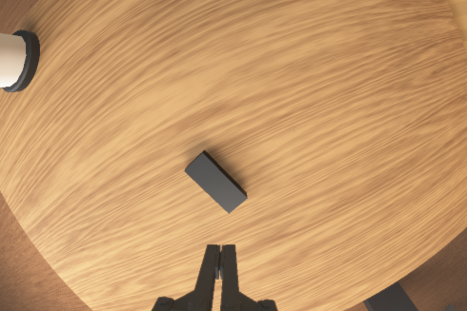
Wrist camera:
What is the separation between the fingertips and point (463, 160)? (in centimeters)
42.7 cm

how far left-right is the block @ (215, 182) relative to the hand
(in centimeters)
1.2 cm left

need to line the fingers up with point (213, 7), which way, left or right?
left

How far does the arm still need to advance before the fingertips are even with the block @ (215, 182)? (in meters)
0.102 m

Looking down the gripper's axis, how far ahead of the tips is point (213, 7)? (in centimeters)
11.5 cm

